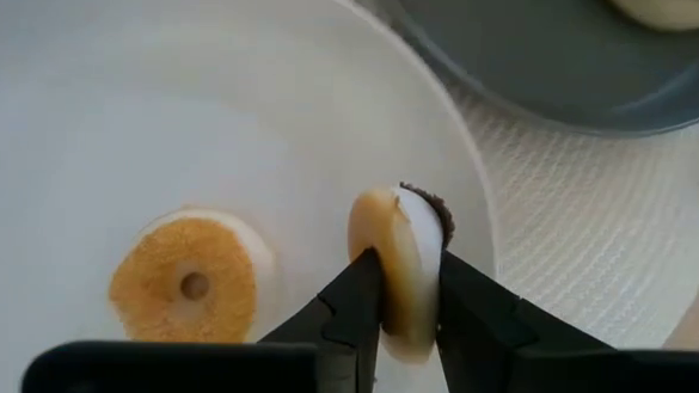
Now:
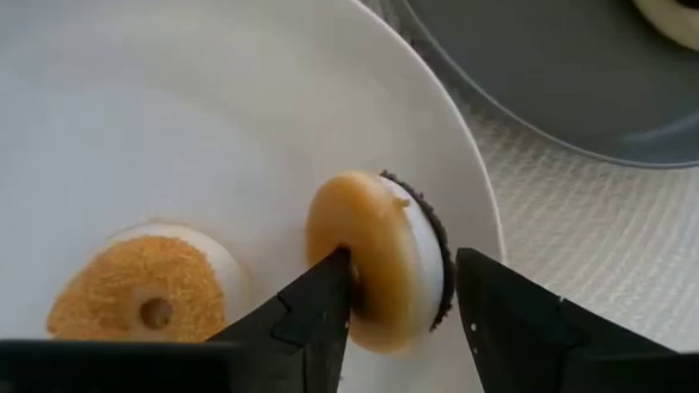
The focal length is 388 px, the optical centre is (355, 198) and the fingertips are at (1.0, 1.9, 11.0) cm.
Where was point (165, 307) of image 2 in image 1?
[202, 280]
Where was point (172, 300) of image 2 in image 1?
[209, 273]
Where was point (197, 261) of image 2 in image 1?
[229, 238]
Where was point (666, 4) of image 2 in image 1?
out of view
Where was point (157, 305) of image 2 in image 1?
[194, 278]
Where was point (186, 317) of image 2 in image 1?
[223, 285]
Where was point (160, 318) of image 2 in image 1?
[197, 290]
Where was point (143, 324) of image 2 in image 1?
[183, 295]
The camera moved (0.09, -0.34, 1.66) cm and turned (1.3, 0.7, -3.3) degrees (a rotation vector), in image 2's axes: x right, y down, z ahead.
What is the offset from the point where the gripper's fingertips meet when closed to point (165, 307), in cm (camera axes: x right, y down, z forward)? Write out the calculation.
In image 1: (202, 280)
Lens distortion: small
With the camera's turn undone = (202, 280) rotated by (-1.3, -0.7, 3.3) degrees = (191, 280)
Disparity in y = 280 - 307 = -27 px
Pixels from centre = 280 - 198 = 82 px
Depth = (focal length * move down - pixels from centre * move ahead) / disparity = (388 * (-0.34) - 82 * 1.66) / (-27) = (-131.92 - 136.12) / (-27) = -268.04 / (-27) = 9.9 cm
Right of the camera = (x - centre x) * depth / focal length = (165 - 355) * 9.9 / 388 = -4.8 cm
Down from the camera = (y - centre y) * depth / focal length = (307 - 198) * 9.9 / 388 = 2.8 cm
Offset = (right, down, depth) - fingertips = (-4.8, 2.8, 9.9) - (1.0, 1.9, 11.0) = (-5.8, 0.9, -1.1) cm
Would the fingertips close on that exact spot? no
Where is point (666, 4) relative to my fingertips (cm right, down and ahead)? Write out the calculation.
In image 1: out of view, so can't triangulate
Estimated depth: about 12.6 cm
Right of the camera = (x - centre x) * depth / focal length = (666 - 355) * 12.6 / 388 = 10.1 cm
Down from the camera = (y - centre y) * depth / focal length = (4 - 198) * 12.6 / 388 = -6.3 cm
Offset = (right, down, depth) - fingertips = (10.1, -6.3, 12.6) - (1.0, 1.9, 11.0) = (9.1, -8.2, 1.6) cm
Would the fingertips close on that exact spot? no
